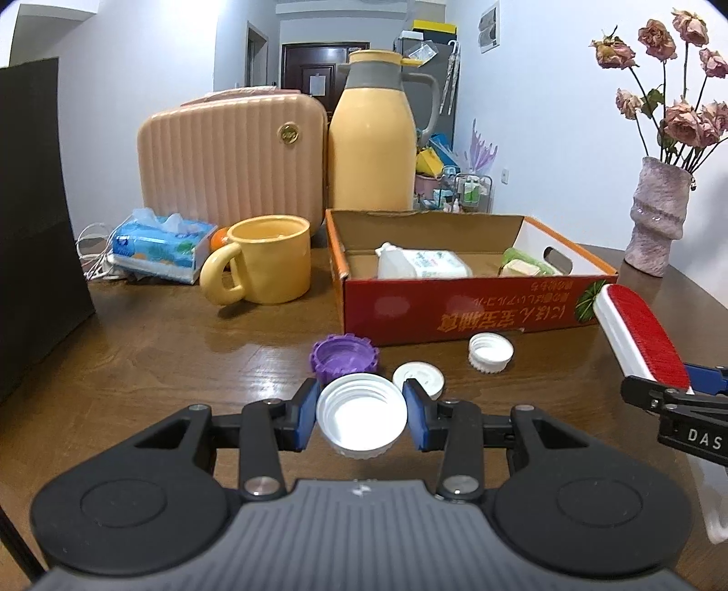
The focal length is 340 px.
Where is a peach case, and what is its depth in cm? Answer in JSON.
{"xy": [228, 161], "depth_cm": 44.5}
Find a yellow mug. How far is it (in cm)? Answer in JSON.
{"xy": [266, 251], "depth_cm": 34.3}
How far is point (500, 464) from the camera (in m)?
0.200
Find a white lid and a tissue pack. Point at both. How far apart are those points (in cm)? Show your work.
White lid: pixel (431, 372), depth ≈ 27.1 cm
Tissue pack: pixel (142, 249), depth ≈ 37.8 cm
Offset in the image plane ≈ 37.0 cm
Depth offset = 37.8 − 27.1 = 10.7 cm
Distance = √(offset in the image plane² + depth offset²) = √(37.0² + 10.7²) = 38.5 cm
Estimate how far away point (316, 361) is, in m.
0.263
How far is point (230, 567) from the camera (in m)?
0.037
